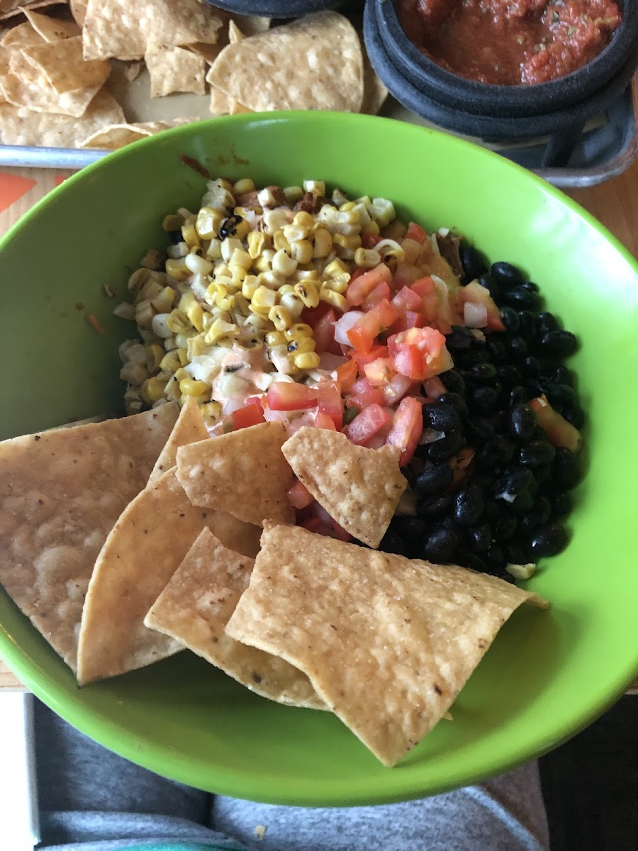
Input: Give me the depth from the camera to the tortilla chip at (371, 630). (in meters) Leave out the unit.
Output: 0.269
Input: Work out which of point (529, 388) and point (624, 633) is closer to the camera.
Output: point (624, 633)
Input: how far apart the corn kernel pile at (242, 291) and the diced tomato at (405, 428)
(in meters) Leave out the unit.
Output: 0.076
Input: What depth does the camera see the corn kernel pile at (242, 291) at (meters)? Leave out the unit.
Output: 0.332
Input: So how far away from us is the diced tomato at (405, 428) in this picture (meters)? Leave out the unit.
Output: 0.302
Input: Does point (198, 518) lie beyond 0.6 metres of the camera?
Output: No
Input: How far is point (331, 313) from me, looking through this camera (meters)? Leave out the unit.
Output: 0.332
